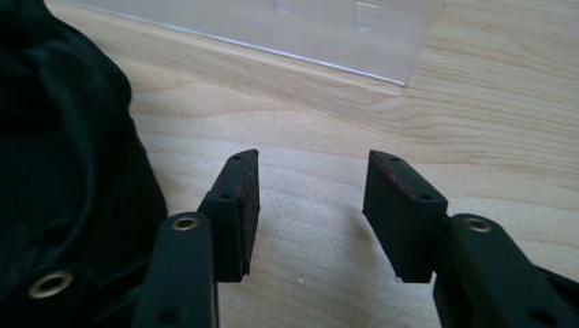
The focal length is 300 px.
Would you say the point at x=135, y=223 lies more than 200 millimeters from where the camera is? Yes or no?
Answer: No
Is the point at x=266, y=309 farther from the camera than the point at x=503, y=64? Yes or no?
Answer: No
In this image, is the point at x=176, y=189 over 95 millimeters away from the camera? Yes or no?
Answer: Yes
